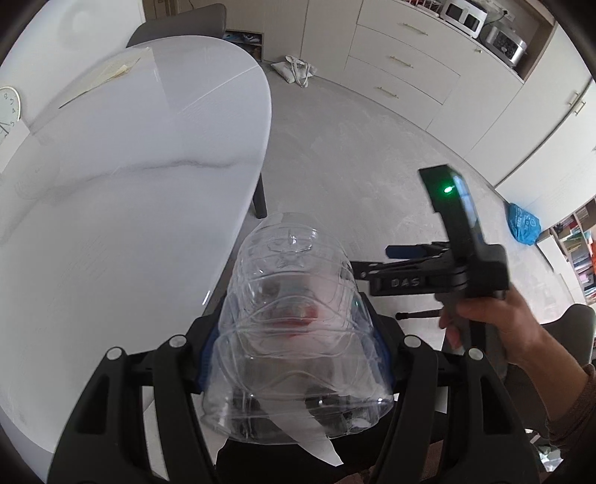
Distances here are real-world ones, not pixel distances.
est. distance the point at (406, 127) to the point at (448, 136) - 0.35 metres
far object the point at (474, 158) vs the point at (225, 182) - the point at (474, 158)
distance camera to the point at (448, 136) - 1.35 metres
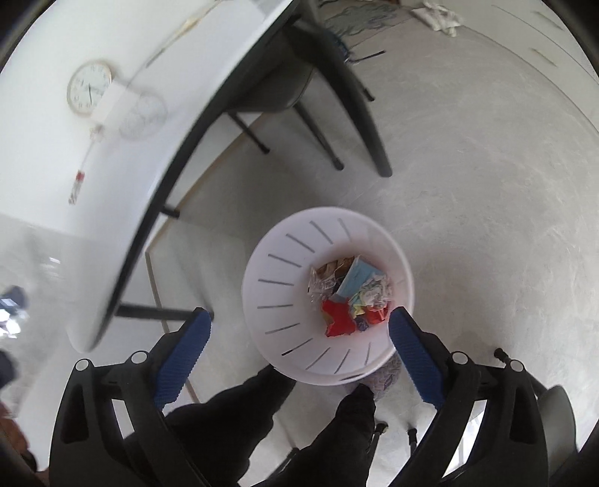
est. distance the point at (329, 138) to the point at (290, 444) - 1.40 metres
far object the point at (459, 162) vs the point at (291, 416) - the point at (291, 416)
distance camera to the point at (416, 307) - 0.67 metres
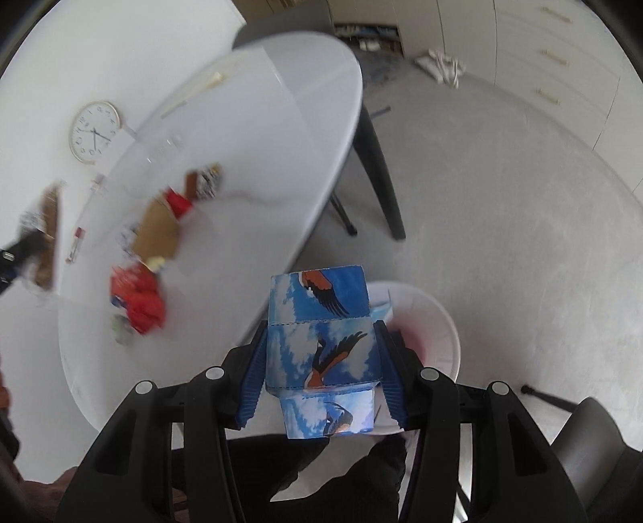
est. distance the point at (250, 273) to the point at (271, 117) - 0.22 metres
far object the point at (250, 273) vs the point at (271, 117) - the point at (271, 117)
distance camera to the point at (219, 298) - 0.21 metres
